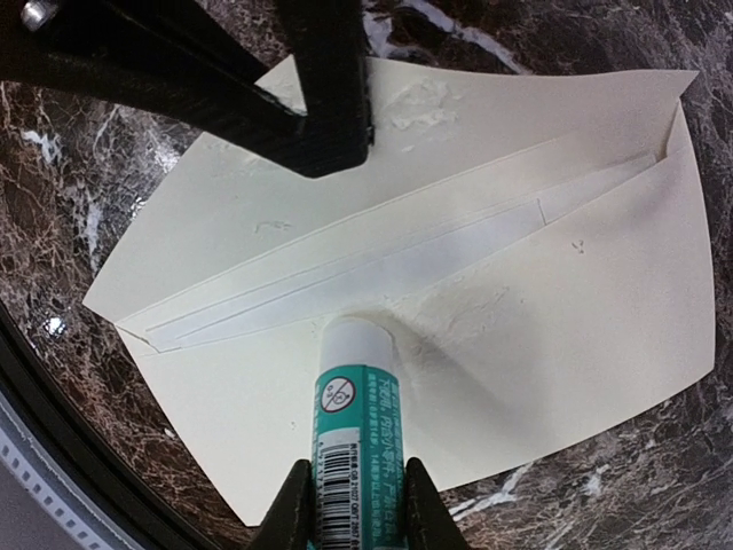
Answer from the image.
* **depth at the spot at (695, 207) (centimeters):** 10.2
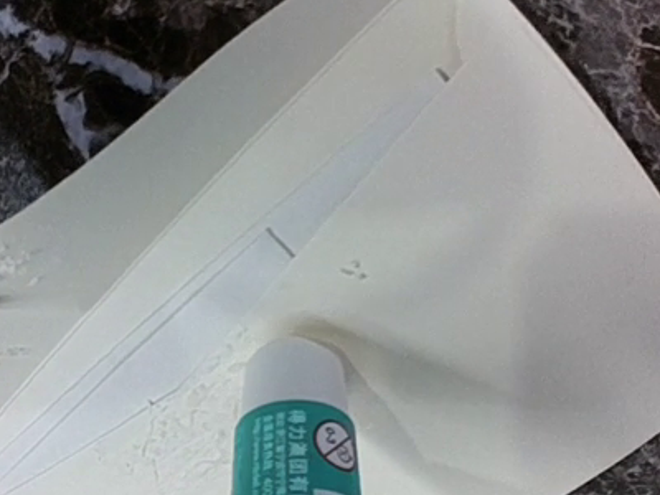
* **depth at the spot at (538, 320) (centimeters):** 11.1
